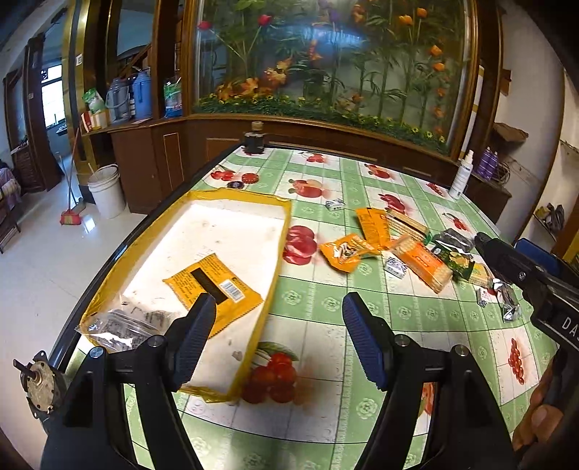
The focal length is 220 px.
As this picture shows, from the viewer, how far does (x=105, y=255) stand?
1199mm

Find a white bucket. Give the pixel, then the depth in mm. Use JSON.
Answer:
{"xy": [106, 190], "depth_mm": 1354}

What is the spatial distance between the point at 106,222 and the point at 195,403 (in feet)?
6.276

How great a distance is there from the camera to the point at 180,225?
339 millimetres

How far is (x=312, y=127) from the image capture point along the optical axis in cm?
116.7

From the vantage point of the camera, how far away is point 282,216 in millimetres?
360

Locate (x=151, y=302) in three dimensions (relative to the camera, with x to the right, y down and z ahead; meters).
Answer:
(-0.152, 0.078, 0.229)

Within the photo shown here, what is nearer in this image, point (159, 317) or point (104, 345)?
point (104, 345)

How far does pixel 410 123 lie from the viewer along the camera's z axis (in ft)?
3.628

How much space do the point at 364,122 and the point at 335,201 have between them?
103.9 centimetres

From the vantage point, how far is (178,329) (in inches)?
3.07

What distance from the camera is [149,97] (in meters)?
1.100

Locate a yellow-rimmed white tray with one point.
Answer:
[282,231]

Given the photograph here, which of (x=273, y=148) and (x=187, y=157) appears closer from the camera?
(x=273, y=148)

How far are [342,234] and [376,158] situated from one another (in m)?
1.101

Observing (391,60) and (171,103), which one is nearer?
(391,60)

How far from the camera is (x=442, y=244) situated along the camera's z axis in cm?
34.9

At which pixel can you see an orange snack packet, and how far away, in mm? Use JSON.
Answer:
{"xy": [213, 280], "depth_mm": 245}

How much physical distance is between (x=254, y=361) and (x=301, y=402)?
6.3 centimetres

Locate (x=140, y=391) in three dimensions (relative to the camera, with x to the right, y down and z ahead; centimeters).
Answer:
(-4.1, 4.6, 4.5)
